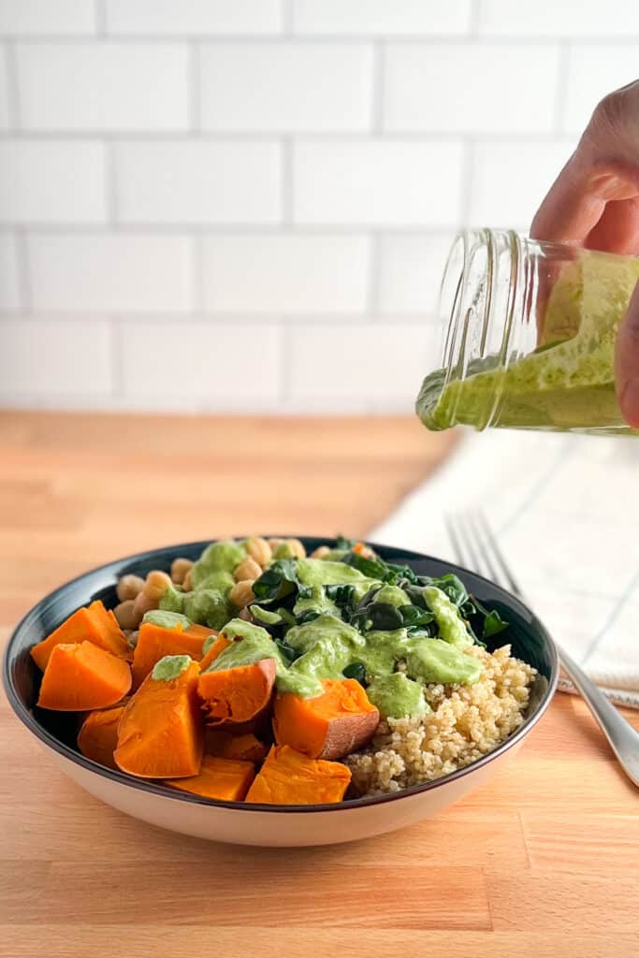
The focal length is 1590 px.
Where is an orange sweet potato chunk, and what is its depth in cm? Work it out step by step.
Pixel: (162, 728)
Edge pixels: (145, 776), (192, 661)
Span in pixels = √((192 - 145)² + (776 - 661)²) = 124 px
Actual span ≈ 4.4 cm
Depth = focal length × actual span / span in pixels = 1590 × 4.4 / 124 = 56.4 cm
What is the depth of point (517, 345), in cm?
58.4
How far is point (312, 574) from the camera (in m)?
0.659
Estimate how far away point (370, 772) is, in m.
0.566
